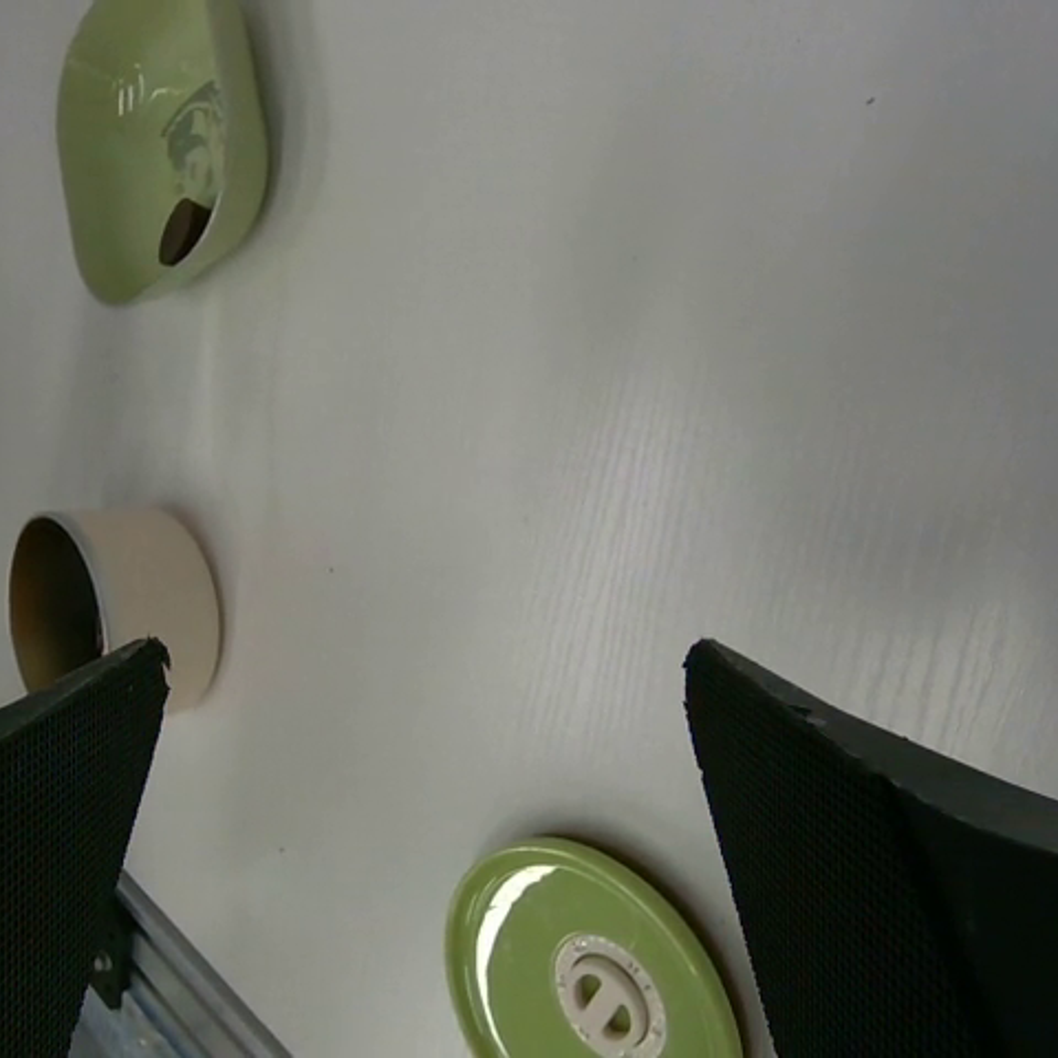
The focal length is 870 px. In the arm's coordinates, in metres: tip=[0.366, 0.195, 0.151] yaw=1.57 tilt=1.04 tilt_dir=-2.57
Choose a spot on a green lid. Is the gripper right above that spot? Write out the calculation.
Green lid: pixel (569, 959)
Going straight down, the gripper lands at: (740, 587)
Gap right in the image ≈ -0.054 m
Gap up in the image ≈ -0.131 m
Image right, in the arm's axes = (cos(yaw), sin(yaw)) = (cos(1.57), sin(1.57)) = (0.001, 1.000)
Image up, in the arm's axes = (-sin(yaw), cos(yaw)) = (-1.000, 0.001)
Move = gap right × image right + gap up × image up = -0.054 × (0.001, 1.000) + (-0.131) × (-1.000, 0.001) = (0.131, -0.054) m
New position = tip + move = (0.366, 0.195) + (0.131, -0.054) = (0.497, 0.141) m
Length of the move = √(0.131² + (-0.054)²) = 0.142 m
Lined up (within 0.02 m)? 0.142 ≥ 0.02, so no
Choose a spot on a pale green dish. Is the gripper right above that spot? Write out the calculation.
Pale green dish: pixel (159, 100)
Going straight down, the gripper lands at: (740, 587)
Gap right in the image ≈ -0.297 m
Gap up in the image ≈ 0.219 m
Image right, in the arm's axes = (cos(yaw), sin(yaw)) = (cos(1.57), sin(1.57)) = (0.001, 1.000)
Image up, in the arm's axes = (-sin(yaw), cos(yaw)) = (-1.000, 0.001)
Move = gap right × image right + gap up × image up = -0.297 × (0.001, 1.000) + 0.219 × (-1.000, 0.001) = (-0.219, -0.297) m
New position = tip + move = (0.366, 0.195) + (-0.219, -0.297) = (0.147, -0.102) m
Length of the move = √((-0.219)² + (-0.297)²) = 0.369 m
Lined up (within 0.02 m)? 0.369 ≥ 0.02, so no
